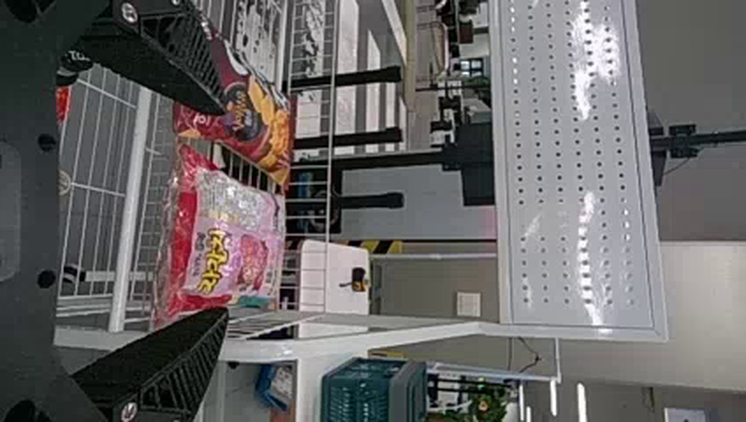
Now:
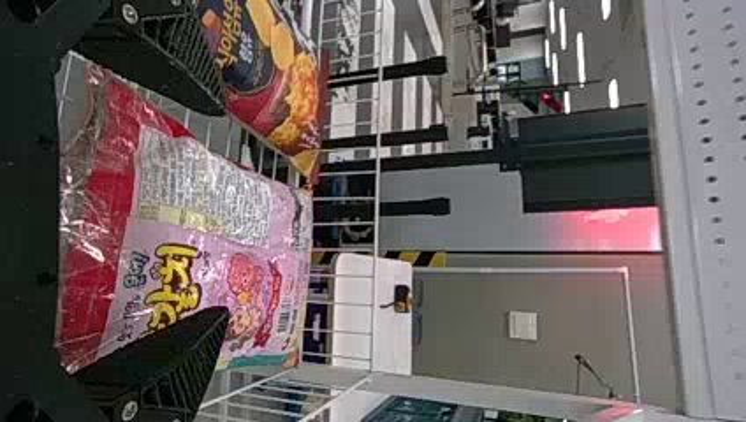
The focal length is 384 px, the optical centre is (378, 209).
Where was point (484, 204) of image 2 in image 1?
[436, 198]
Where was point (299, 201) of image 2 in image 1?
[277, 203]
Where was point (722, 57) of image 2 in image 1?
[530, 118]
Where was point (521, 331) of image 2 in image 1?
[467, 309]
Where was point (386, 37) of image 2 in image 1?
[350, 36]
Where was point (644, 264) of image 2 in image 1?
hidden
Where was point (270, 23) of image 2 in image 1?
[260, 98]
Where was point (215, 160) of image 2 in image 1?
[231, 182]
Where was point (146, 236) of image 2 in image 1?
[203, 225]
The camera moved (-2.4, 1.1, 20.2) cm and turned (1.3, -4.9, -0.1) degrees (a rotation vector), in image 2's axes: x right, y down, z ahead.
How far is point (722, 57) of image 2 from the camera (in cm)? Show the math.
Match in image 1: (530, 118)
Lens distortion: small
Without the rotation = (530, 118) rotated by (-1.3, 4.9, 0.1) degrees = (569, 124)
Parallax in x = 569 - 722 = -153 px
Pixels from centre = 569 - 378 = 191 px
Depth = (focal length * move right - pixels from centre * move ahead) / parallax = (384 * (-2.4) - 191 * 20.2) / (-153) = (-921.6 - 3858.2) / (-153) = -4779.8 / (-153) = 31.2 cm
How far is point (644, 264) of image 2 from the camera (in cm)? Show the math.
Match in image 1: hidden, so can't triangulate
Estimated depth ~ 165.9 cm
